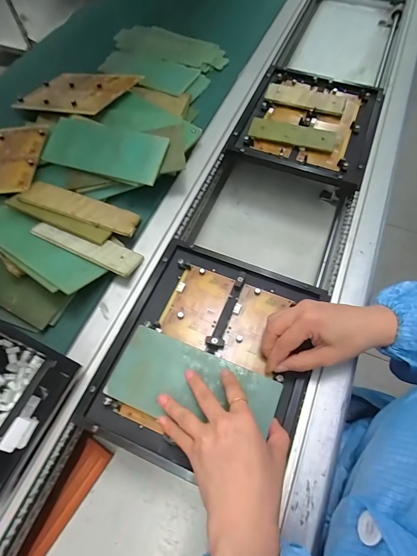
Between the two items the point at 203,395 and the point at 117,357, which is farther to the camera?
the point at 117,357

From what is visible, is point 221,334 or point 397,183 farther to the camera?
point 397,183

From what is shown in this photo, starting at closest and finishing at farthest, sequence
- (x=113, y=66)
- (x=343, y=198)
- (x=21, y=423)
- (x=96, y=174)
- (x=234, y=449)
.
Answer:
1. (x=234, y=449)
2. (x=21, y=423)
3. (x=96, y=174)
4. (x=343, y=198)
5. (x=113, y=66)

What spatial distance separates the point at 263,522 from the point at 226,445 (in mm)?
60

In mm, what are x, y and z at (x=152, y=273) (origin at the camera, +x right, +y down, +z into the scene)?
(-77, -6, 450)

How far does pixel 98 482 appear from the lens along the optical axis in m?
0.431

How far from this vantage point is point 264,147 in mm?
561

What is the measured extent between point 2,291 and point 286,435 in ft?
1.263

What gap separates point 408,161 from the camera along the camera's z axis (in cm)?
127.9

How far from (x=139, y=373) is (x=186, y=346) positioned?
0.063m

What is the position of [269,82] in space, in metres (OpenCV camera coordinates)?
(0.115, -0.370, 0.614)

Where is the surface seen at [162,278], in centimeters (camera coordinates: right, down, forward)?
(-6.3, 0.0, 45.0)

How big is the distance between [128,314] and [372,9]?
1.027 metres

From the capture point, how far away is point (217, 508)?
0.261m

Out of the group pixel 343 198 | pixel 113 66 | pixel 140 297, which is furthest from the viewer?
pixel 113 66

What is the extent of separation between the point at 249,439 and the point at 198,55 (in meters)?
0.736

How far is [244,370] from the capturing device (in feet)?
1.259

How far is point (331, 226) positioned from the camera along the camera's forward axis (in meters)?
0.600

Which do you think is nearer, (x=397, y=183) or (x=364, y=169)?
(x=364, y=169)

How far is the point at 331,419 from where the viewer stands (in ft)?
1.181

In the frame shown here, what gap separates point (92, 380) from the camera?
384mm

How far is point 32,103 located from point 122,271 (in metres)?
0.385

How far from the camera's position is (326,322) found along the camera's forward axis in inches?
13.19
